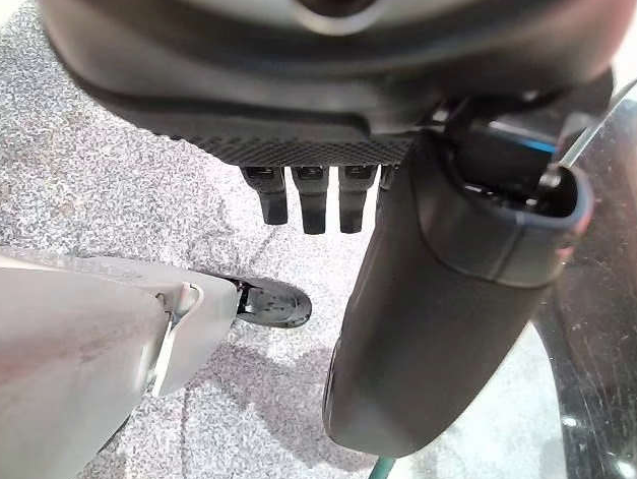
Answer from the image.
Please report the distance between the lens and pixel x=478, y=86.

Depth: 50 mm.

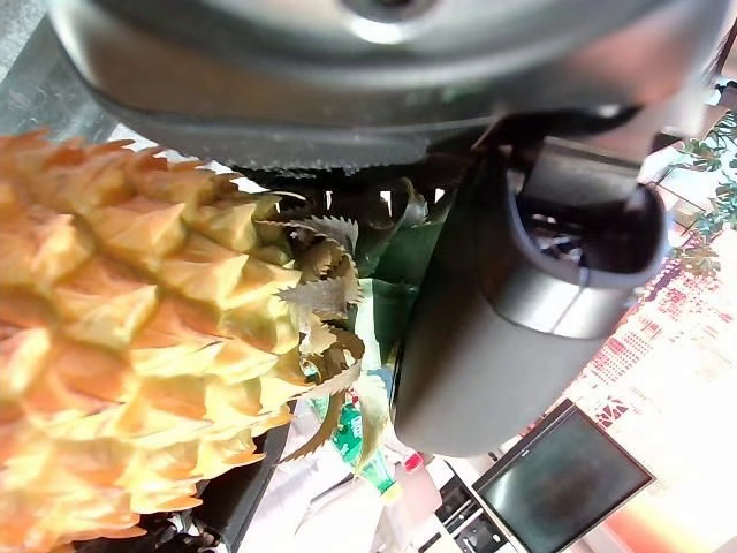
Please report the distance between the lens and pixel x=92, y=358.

Depth: 83 mm.

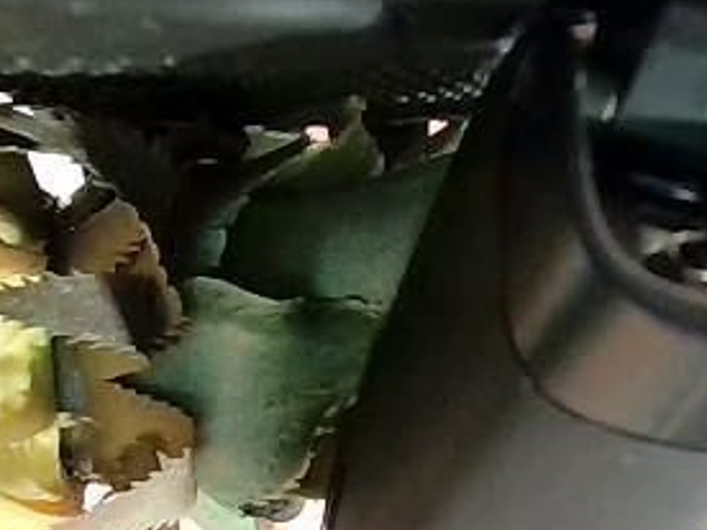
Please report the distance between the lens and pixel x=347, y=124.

Depth: 86 mm.

